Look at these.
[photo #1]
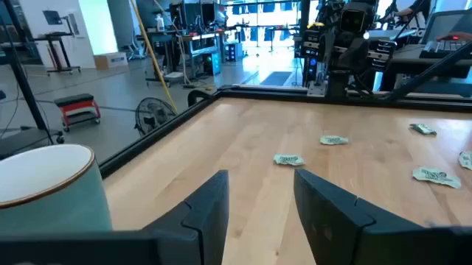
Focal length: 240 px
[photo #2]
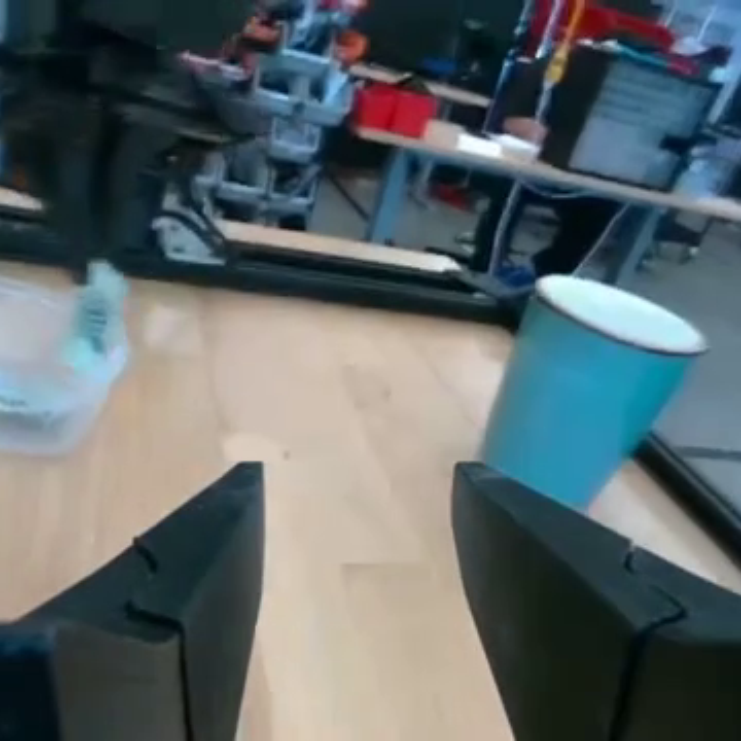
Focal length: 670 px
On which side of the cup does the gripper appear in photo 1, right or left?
Right
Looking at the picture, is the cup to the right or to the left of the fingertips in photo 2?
Right
